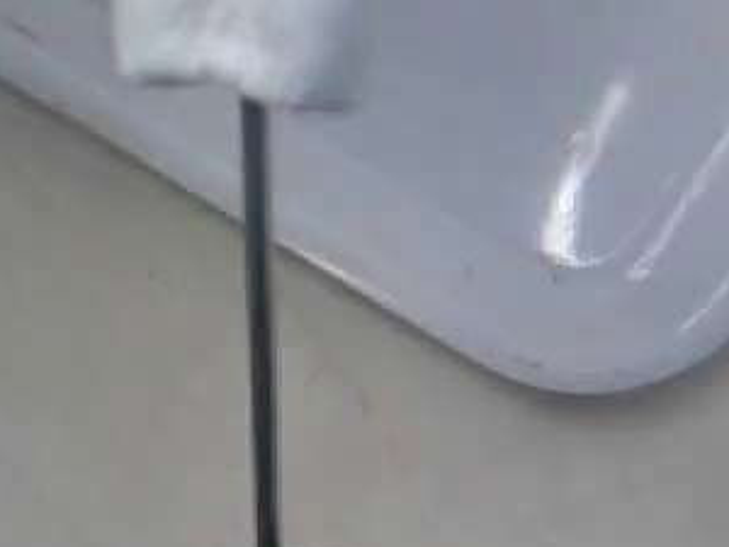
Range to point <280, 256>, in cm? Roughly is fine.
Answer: 21
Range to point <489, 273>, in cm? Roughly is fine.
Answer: 21
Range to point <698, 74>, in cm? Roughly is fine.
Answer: 20
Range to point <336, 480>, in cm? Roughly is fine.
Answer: 21
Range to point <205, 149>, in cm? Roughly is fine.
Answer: 20
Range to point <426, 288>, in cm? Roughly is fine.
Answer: 20
